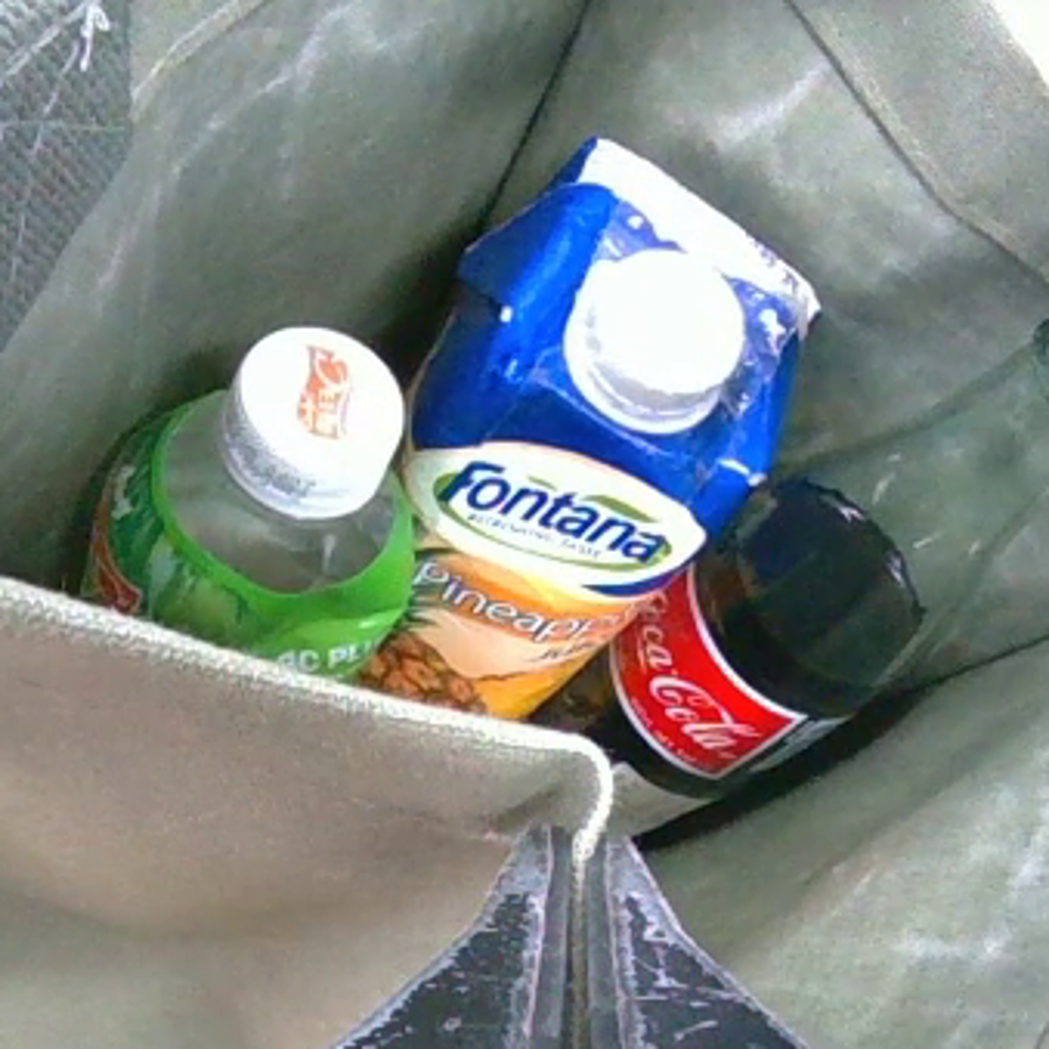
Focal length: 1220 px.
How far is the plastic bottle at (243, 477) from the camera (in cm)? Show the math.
Actual size ~ 5.8 cm
Endpoints: (126, 441), (412, 530)
Size in pixels = sqrt((412 - 126)**2 + (530 - 441)**2) = 300 px
Depth = focal length * actual size / size in pixels = 1220 * 5.8 / 300 = 23.6 cm
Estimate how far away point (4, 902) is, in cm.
21.6
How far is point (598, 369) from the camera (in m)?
0.227
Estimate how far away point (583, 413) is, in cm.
23.3
